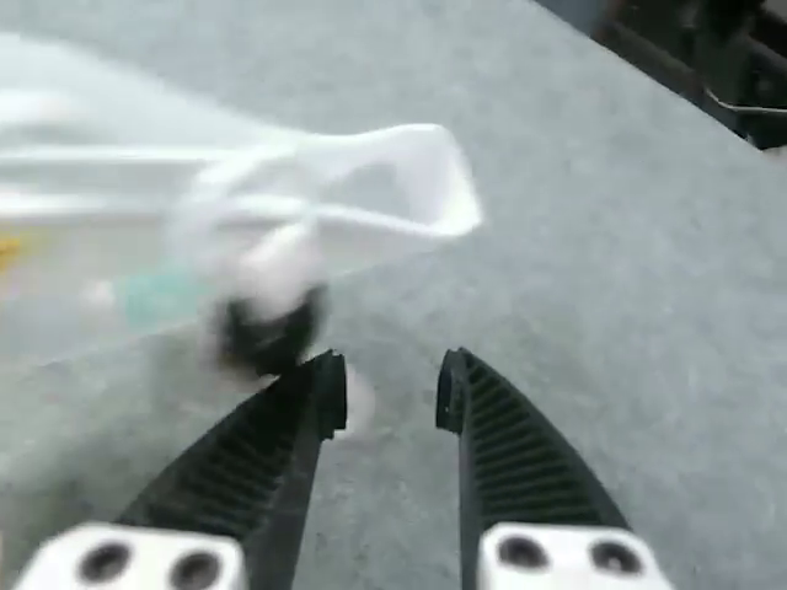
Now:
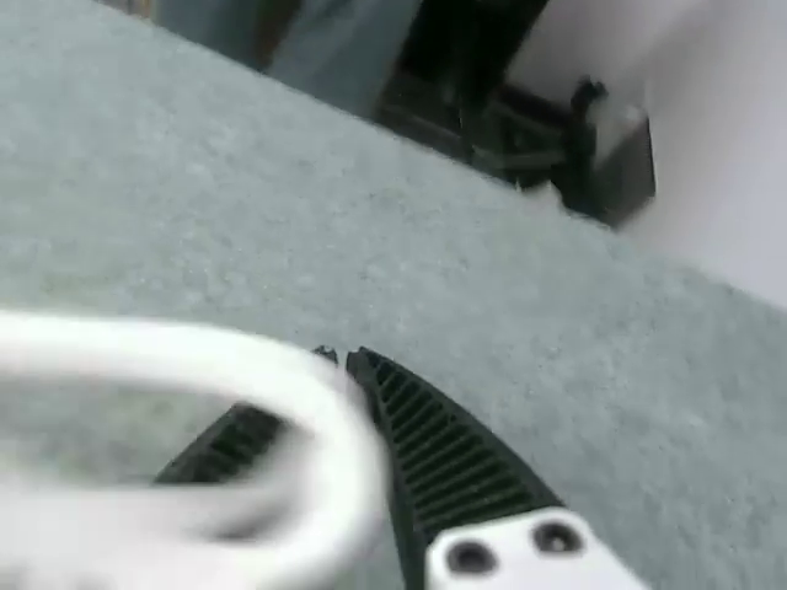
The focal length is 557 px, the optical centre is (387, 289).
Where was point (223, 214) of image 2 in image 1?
[470, 141]
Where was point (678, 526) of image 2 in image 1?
out of view
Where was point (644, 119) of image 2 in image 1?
out of view
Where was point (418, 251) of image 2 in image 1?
[645, 204]
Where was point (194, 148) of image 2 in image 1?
[454, 74]
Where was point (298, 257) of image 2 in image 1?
[529, 191]
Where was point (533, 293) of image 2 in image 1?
[756, 267]
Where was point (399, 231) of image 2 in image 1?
[629, 181]
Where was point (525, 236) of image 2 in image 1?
[762, 207]
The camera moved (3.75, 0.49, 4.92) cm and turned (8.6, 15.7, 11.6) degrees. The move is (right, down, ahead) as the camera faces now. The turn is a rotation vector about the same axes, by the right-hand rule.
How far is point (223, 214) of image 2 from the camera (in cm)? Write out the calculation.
Match in image 1: (470, 141)
Lens distortion: small
Without the rotation = (470, 141) rotated by (-8.6, -15.7, -11.6) degrees = (295, 229)
Disparity in x = 295 - 223 = 72 px
Pixels from centre = 295 - 387 = -92 px
Depth = (focal length · move right - pixels from centre · move ahead) / disparity = (557 · 3.75 - (-92) · 4.92) / 72 = (2088.75 - (-452.64)) / 72 = 2541.39 / 72 = 35.3 cm
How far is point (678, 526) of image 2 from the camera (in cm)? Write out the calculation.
Match in image 1: out of view, so can't triangulate
Depth ≈ 34.1 cm
